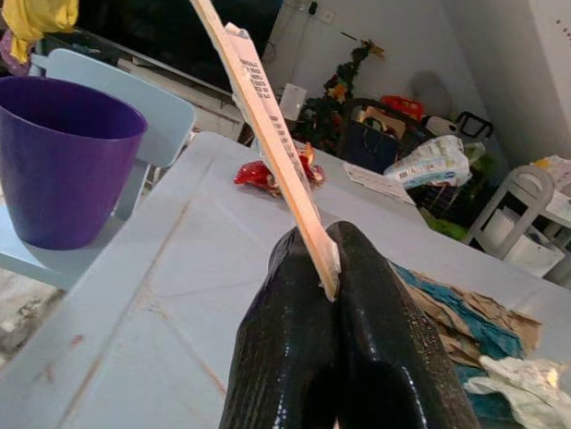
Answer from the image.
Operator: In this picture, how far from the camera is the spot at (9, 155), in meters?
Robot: 0.655 m
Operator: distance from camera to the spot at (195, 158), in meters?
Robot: 0.400 m
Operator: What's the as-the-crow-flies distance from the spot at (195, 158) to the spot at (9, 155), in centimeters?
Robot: 46.4 cm
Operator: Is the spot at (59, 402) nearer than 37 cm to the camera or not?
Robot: yes
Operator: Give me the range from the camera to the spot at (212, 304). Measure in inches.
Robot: 9.2 in
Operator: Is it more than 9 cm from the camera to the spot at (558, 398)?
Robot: yes
